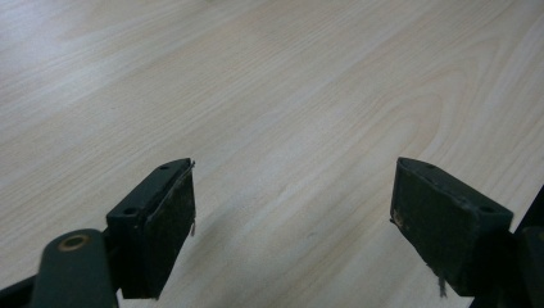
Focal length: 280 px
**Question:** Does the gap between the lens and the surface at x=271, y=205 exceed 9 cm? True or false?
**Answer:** true

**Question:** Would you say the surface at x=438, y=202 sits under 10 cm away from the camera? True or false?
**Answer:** true

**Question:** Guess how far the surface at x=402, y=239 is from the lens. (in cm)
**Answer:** 11.7 cm

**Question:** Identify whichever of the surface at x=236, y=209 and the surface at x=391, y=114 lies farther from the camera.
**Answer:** the surface at x=391, y=114

